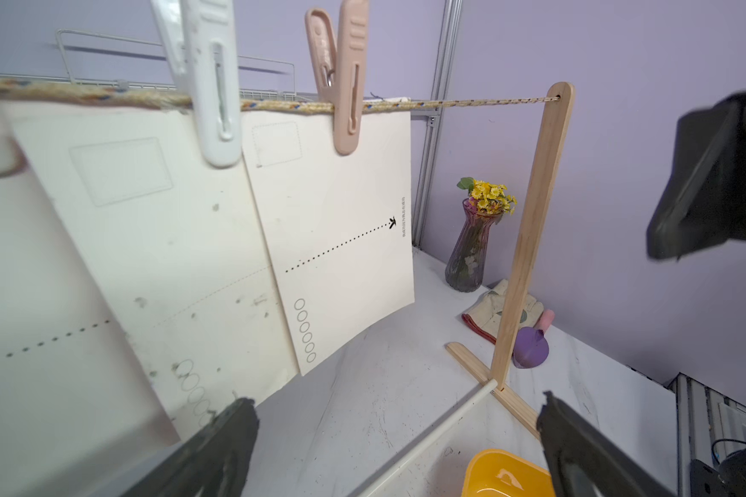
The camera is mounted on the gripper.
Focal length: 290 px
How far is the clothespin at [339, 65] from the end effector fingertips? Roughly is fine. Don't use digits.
Fourteen centimetres.
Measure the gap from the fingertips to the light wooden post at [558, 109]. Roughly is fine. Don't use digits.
Thirty-five centimetres.
